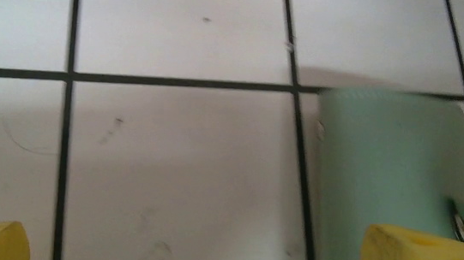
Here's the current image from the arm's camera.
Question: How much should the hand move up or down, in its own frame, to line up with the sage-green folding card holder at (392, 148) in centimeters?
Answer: up by 0.7 cm

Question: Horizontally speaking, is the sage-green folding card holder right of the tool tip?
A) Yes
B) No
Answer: A

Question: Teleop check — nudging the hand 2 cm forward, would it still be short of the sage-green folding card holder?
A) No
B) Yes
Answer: B

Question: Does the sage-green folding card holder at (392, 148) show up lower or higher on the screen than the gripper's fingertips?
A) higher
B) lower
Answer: A

